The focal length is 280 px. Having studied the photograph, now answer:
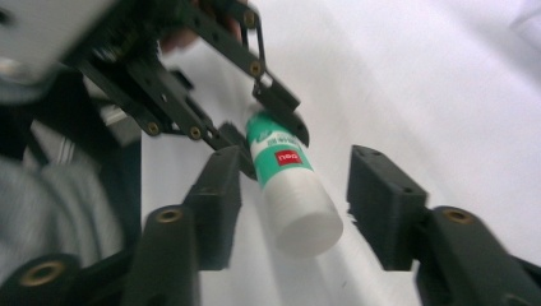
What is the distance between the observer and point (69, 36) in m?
0.114

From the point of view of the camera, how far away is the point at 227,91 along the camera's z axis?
0.254 meters

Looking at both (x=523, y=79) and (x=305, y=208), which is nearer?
(x=305, y=208)

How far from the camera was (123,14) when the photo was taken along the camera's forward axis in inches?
4.84

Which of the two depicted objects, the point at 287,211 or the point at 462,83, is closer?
the point at 287,211

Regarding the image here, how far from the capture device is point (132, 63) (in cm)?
13.3

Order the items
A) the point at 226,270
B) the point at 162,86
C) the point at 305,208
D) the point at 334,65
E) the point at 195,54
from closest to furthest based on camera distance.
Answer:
the point at 305,208 → the point at 162,86 → the point at 226,270 → the point at 334,65 → the point at 195,54

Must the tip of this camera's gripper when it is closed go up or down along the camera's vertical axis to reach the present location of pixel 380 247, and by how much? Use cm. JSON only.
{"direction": "down", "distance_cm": 2.1}

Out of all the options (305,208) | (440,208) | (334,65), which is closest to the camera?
(440,208)

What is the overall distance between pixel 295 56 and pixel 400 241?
0.208 m

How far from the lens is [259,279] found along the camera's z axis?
16.7 centimetres

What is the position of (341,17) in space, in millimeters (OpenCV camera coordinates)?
(67, -127, 260)

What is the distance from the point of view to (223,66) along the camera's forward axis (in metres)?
0.272

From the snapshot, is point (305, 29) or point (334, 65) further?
point (305, 29)

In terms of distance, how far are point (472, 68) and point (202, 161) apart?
210 mm

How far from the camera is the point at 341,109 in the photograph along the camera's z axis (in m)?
0.209

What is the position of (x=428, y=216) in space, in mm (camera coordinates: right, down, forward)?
(40, 16, 70)

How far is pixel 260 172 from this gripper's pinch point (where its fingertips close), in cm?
1.9

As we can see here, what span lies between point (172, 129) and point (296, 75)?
128 millimetres

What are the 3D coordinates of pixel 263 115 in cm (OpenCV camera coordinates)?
(-0.4, -2.1, 15.5)

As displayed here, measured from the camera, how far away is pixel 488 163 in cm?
16.1

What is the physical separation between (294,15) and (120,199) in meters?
0.276

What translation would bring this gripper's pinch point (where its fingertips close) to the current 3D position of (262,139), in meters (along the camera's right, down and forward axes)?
(-0.013, -0.013, 0.027)

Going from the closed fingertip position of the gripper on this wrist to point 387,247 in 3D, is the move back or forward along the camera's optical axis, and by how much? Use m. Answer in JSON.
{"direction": "back", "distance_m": 0.036}

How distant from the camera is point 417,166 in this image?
0.172 metres

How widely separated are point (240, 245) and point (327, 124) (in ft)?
0.347

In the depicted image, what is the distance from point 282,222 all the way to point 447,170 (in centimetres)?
12.2
